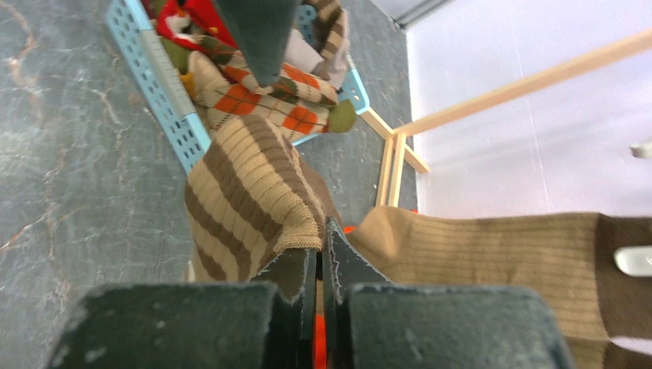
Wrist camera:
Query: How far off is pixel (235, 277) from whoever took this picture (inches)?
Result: 5.5 inches.
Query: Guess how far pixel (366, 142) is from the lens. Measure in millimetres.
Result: 631 millimetres.
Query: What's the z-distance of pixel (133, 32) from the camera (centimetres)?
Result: 31.1 centimetres.
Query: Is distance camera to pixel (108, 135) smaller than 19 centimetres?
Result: Nope.
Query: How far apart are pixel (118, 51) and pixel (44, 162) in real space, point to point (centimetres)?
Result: 13.8 centimetres.
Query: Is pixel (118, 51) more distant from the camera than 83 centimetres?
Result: Nope.
